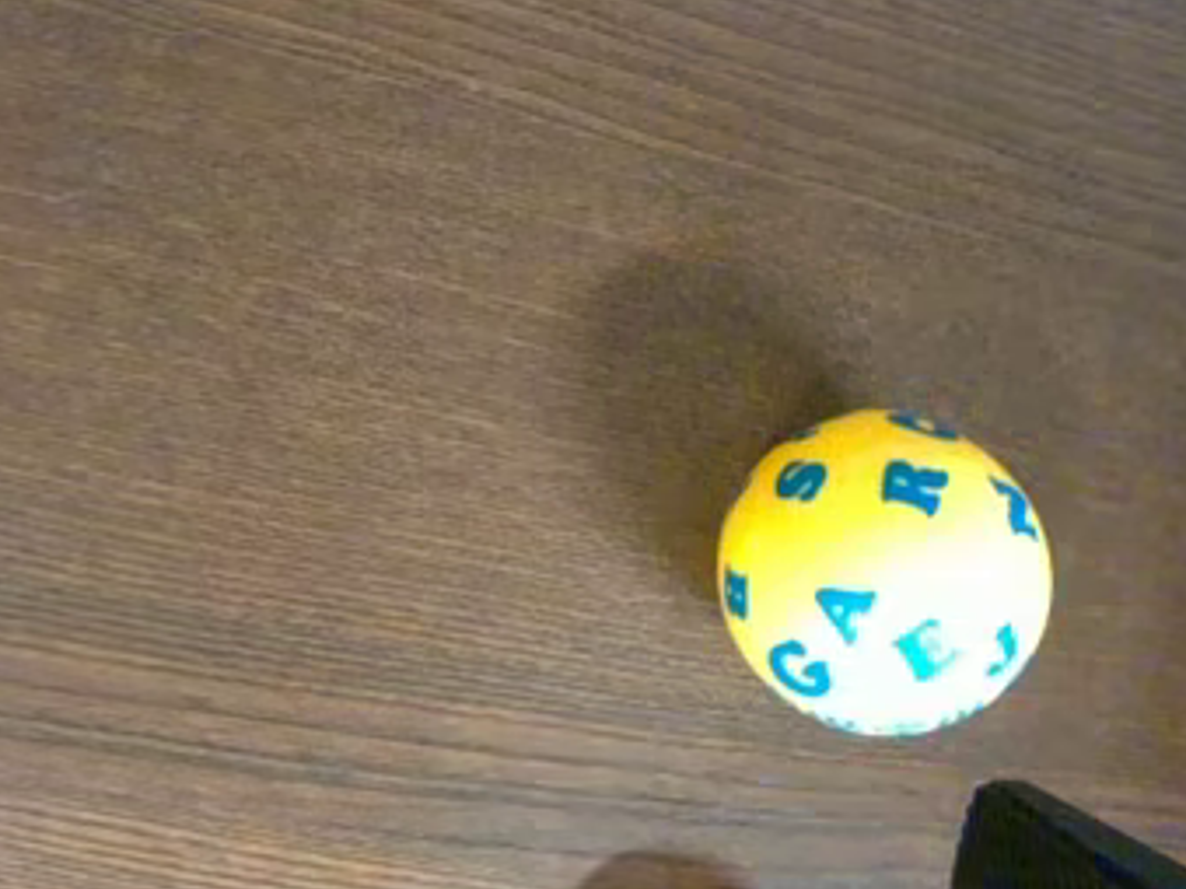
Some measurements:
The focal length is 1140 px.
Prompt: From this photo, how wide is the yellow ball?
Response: Just about 6.2 centimetres.

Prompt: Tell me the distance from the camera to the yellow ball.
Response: Estimated at 21.1 centimetres.

